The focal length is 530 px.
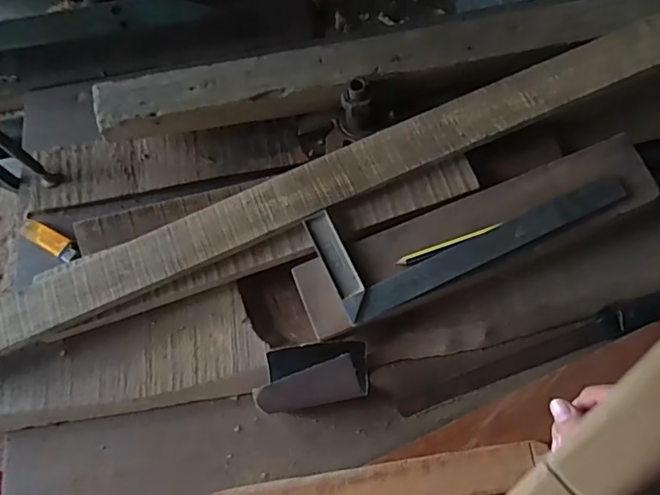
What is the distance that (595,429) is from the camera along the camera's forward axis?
206mm

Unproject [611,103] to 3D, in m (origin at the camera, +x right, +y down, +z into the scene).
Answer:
(0.290, -0.148, 0.538)

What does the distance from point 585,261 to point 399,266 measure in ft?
0.61

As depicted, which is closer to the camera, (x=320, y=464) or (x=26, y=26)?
(x=320, y=464)

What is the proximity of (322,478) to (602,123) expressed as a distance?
1.491ft

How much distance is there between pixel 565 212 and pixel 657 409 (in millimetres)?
332

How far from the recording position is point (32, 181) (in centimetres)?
67.0

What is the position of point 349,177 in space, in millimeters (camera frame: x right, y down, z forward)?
(21, -71, 549)

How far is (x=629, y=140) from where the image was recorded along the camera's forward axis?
53.8cm

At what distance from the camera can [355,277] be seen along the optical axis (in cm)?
51.0

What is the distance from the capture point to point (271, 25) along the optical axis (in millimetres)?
701

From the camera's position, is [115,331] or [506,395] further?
[115,331]

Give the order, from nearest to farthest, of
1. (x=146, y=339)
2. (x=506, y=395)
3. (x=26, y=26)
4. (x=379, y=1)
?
(x=506, y=395) < (x=146, y=339) < (x=26, y=26) < (x=379, y=1)

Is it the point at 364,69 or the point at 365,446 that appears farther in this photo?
the point at 364,69

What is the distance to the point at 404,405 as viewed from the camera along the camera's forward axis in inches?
20.25

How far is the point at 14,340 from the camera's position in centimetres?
54.4

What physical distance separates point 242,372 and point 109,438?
15.6 cm

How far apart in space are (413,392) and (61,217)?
0.46 meters

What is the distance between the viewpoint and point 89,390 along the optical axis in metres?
0.55

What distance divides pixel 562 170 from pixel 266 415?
0.39 metres

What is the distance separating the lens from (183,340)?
1.813 ft

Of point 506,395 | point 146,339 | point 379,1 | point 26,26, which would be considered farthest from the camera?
point 379,1

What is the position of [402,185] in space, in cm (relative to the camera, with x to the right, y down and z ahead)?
(7.7, -6.4, 55.2)
